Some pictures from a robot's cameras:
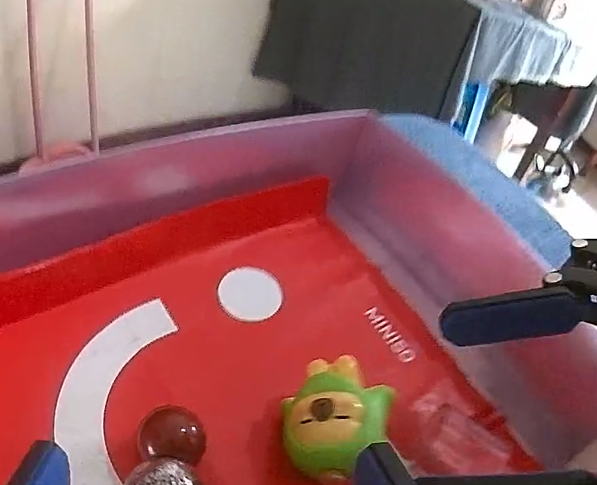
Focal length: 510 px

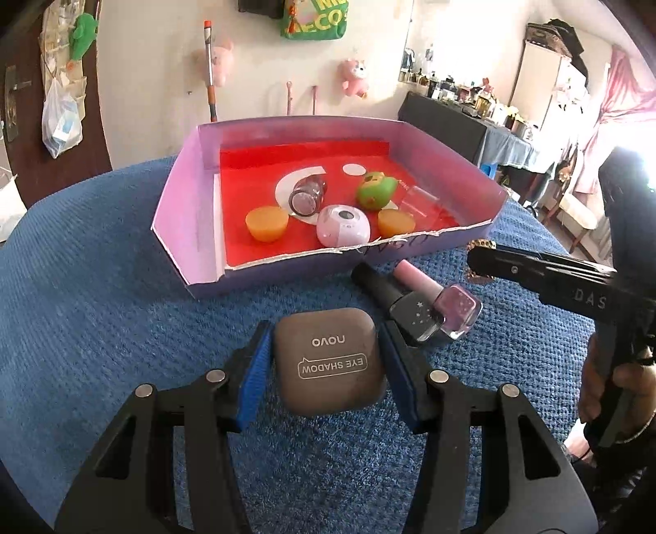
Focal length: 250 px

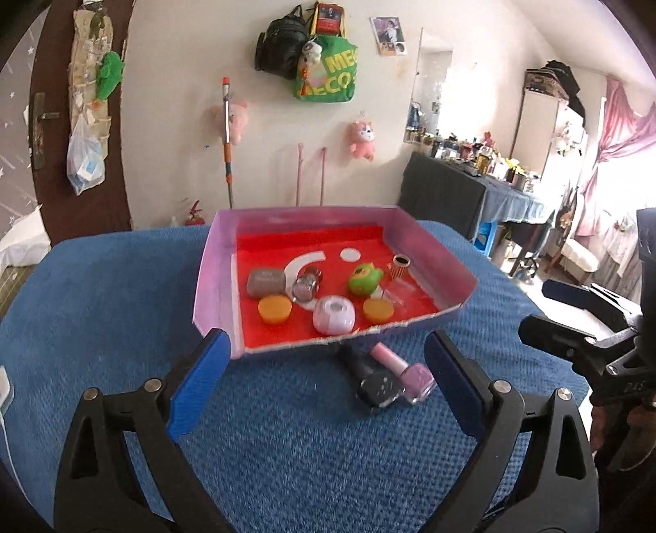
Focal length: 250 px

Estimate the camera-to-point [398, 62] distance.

Roughly 1165 mm.

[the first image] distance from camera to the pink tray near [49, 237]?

Maybe 203 mm.

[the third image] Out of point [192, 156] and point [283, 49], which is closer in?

point [283, 49]

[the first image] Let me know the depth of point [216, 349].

Looks like 227 mm.

